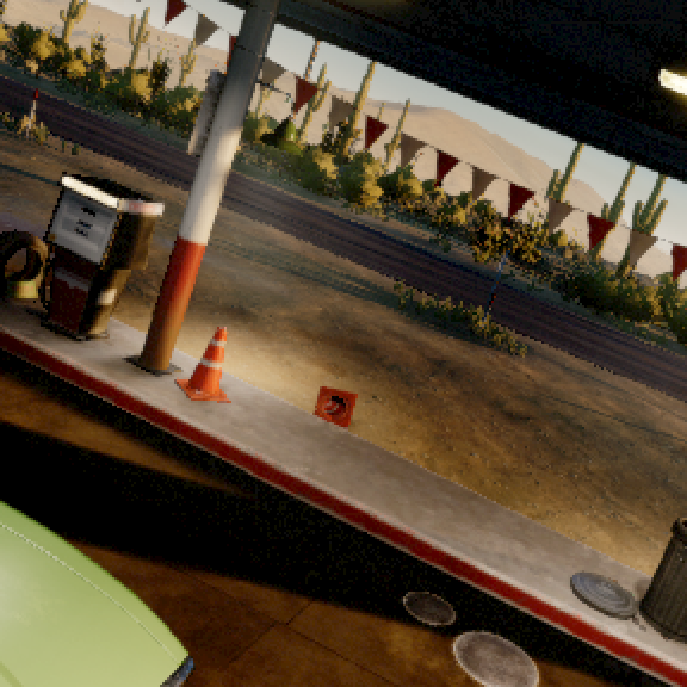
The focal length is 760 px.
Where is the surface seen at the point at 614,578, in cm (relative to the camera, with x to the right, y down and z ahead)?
(257, 224, 679)

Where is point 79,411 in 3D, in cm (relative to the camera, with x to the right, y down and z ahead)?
(-220, 62, 732)

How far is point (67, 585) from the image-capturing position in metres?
3.46

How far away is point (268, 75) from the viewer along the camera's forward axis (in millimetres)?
9972

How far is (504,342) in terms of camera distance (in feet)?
51.4

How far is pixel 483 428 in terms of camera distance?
10.3 metres

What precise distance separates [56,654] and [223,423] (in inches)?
174

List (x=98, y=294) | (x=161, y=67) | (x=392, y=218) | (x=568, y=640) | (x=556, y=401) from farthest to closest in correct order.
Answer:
(x=161, y=67) → (x=392, y=218) → (x=556, y=401) → (x=98, y=294) → (x=568, y=640)

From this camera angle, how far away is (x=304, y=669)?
4.79m

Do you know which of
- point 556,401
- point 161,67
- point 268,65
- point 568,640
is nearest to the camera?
point 568,640

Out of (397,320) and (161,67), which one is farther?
(161,67)

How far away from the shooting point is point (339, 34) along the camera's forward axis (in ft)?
31.4

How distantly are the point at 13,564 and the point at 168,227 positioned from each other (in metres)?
12.9

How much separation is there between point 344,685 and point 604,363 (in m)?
13.7

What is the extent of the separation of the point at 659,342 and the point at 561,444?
1645cm

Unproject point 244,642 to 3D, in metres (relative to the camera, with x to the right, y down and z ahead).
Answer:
(-0.56, 1.86, 4.89)

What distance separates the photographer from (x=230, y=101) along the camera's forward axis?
7552 mm

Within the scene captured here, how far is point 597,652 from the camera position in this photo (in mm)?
5859

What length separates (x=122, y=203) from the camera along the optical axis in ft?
25.9

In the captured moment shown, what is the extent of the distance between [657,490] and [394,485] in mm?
4701

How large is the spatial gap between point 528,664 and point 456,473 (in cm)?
327

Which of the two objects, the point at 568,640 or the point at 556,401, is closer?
the point at 568,640

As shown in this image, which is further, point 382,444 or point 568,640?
point 382,444
